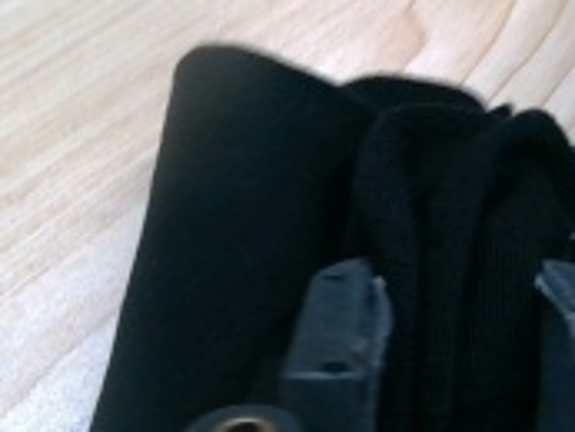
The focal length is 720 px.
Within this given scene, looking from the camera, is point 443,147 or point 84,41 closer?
point 443,147

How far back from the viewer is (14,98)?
17.4 centimetres

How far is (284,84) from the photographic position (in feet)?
0.342

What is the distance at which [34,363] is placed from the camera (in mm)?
134

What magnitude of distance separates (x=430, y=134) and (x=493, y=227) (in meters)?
0.017

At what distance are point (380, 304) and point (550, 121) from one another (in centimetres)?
4.8

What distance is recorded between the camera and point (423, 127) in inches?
4.08

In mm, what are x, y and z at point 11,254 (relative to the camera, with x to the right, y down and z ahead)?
(-53, 8, 148)

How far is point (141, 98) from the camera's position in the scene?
0.570 ft

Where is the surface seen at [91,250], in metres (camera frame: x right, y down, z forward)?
(-0.038, 0.007, 0.148)

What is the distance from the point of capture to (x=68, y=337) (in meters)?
0.137

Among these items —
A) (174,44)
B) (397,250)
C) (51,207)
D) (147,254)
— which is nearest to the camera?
(397,250)

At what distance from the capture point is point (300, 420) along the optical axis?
0.072 m

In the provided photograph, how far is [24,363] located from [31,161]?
48mm

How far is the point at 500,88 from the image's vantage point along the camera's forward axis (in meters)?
0.176

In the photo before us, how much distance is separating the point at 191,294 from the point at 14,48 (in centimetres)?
10.4

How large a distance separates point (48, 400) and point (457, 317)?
7.7 centimetres

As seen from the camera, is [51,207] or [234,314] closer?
[234,314]

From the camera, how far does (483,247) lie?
0.314 feet

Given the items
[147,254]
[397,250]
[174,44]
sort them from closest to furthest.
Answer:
[397,250]
[147,254]
[174,44]

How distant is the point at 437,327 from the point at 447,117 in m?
0.034

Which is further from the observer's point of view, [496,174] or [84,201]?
[84,201]

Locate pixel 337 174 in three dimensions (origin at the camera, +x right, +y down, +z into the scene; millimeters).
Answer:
(7, -6, 103)
